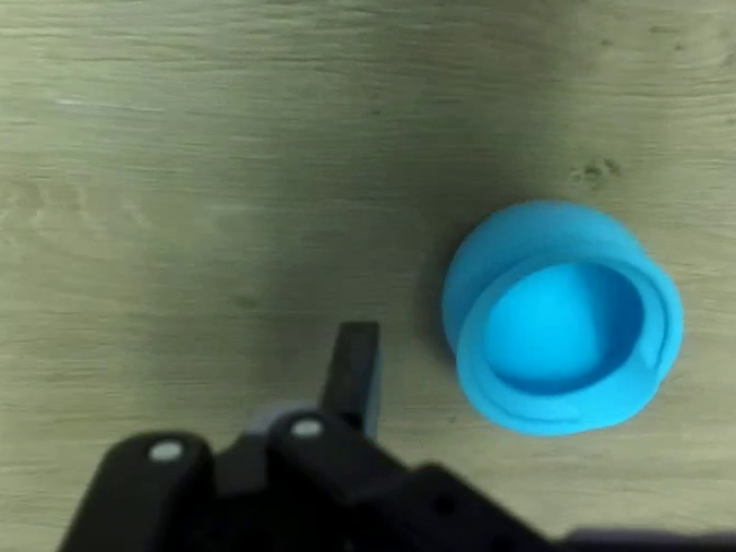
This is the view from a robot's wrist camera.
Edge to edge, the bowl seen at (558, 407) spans 10.0 cm.
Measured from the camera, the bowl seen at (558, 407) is 36.7 cm away.
